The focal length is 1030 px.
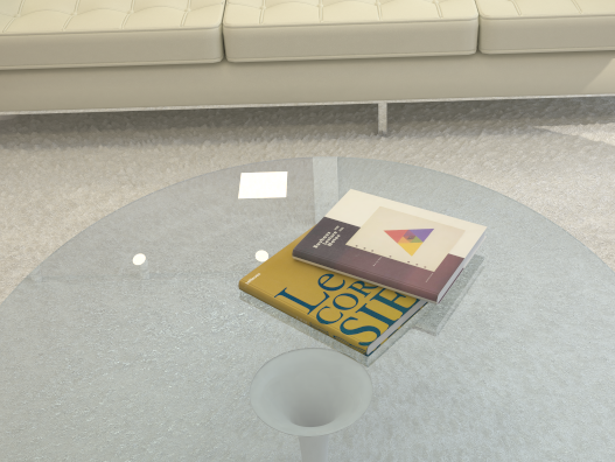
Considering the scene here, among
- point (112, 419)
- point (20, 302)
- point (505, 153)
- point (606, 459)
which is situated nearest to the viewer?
point (606, 459)

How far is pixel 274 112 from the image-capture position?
351cm

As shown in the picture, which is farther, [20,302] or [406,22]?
[406,22]

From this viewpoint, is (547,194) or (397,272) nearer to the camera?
(397,272)

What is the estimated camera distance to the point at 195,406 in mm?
1849

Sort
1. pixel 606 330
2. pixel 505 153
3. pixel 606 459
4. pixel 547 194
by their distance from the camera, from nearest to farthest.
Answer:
pixel 606 459, pixel 606 330, pixel 547 194, pixel 505 153

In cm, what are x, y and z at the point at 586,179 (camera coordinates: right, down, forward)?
(84, -16, 310)

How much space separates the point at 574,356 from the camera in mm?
1910

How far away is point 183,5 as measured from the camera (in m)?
3.26

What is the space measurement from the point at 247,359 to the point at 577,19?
169 centimetres

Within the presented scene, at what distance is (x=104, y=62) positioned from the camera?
10.4 feet

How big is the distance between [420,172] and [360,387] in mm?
729

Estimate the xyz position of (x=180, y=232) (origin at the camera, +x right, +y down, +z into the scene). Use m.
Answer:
(-0.28, 0.00, 2.28)

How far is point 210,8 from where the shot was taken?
10.5 feet

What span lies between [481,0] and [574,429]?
1.75 m

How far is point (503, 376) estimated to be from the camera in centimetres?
188

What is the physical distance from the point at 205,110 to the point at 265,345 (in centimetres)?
172

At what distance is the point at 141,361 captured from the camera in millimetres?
1950

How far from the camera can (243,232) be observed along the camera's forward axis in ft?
7.45

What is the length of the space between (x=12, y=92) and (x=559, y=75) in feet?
5.62

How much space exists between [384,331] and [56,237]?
1.34m

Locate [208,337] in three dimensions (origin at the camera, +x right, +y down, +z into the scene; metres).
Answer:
(-0.19, 0.20, 1.99)

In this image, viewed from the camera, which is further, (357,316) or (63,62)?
(63,62)
